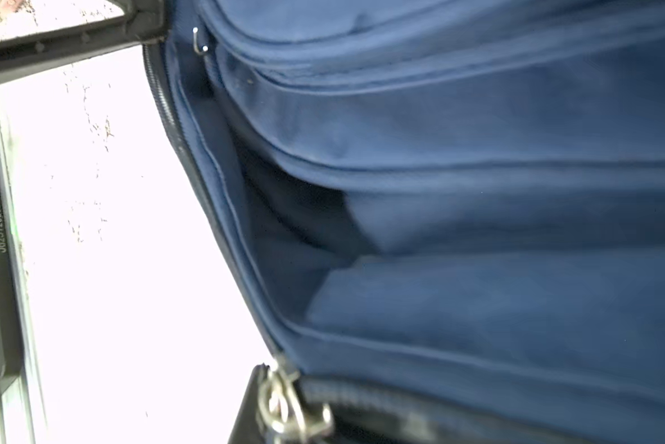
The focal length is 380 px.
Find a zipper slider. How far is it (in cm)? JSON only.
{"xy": [289, 422], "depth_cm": 7.3}
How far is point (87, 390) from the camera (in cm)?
19.4
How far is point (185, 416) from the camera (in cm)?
15.6
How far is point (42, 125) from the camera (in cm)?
27.5
